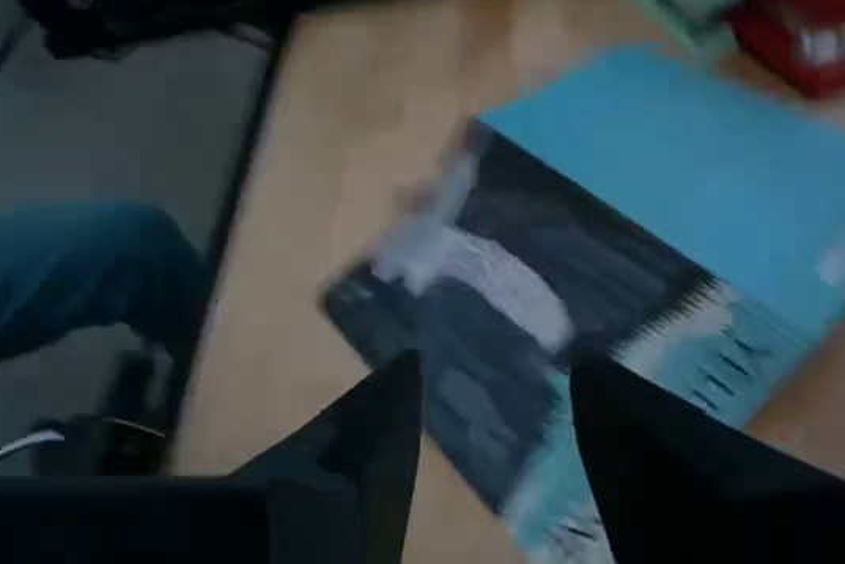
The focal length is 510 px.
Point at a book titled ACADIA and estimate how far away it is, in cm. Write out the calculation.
Location: (660, 224)
Opposite edges: (473, 123), (767, 397)
Size in pixels = √((767 − 473)² + (397 − 123)²) = 402 px
Real size ≈ 23.8 cm
Depth = focal length × real size ÷ size in pixels = 510 × 23.8 ÷ 402 = 30.2 cm
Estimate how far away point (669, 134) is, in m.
0.314
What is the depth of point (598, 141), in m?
0.324
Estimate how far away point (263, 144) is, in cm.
39.8
